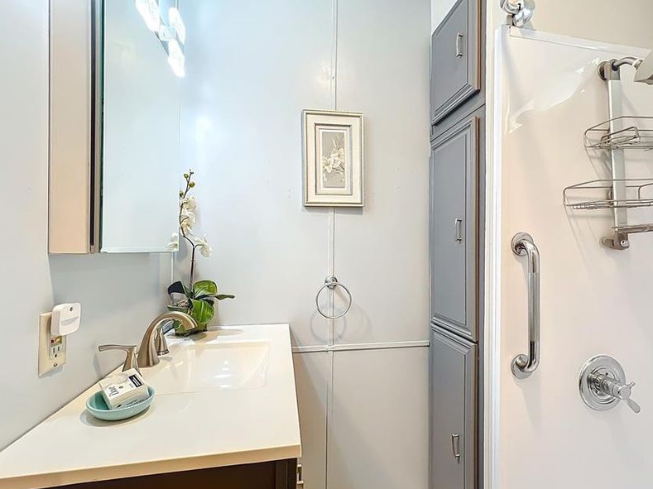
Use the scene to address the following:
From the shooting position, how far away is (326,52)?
1771mm

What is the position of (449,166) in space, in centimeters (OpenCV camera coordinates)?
(53, -33, 152)

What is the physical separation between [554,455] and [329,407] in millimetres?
946

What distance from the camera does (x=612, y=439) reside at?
121 centimetres

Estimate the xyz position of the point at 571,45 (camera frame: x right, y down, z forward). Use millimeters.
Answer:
(856, -692, 1222)

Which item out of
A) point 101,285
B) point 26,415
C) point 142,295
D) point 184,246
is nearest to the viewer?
point 26,415

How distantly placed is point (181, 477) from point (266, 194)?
1243mm

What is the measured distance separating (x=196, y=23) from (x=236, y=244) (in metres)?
1.01

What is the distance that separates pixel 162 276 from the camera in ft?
5.19

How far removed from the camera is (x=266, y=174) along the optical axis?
1.72 metres

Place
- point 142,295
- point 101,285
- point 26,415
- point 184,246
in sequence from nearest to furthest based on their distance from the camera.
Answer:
point 26,415 < point 101,285 < point 142,295 < point 184,246

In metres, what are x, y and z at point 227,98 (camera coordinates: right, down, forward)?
(-0.45, -0.67, 1.70)

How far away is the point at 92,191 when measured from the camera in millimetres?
883

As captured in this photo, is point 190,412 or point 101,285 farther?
point 101,285

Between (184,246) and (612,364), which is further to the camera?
(184,246)

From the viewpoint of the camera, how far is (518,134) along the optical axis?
1.18 metres

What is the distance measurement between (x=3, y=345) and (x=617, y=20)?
2.04 metres

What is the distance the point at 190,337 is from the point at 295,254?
0.58 metres

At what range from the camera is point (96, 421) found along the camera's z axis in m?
0.79

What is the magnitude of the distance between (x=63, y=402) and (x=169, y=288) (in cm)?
71

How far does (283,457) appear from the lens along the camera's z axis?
66cm

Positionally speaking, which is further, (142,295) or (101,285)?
(142,295)

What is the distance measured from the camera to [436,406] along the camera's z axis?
162 cm
